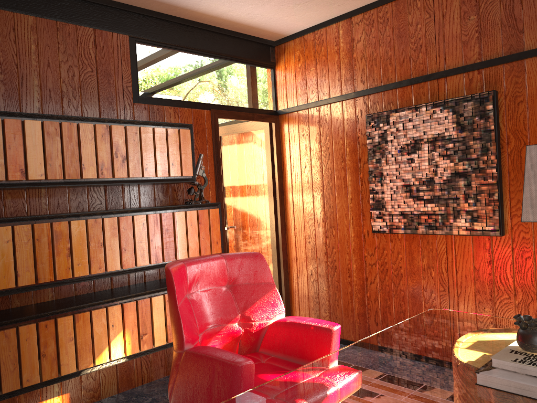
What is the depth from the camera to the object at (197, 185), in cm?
327.0
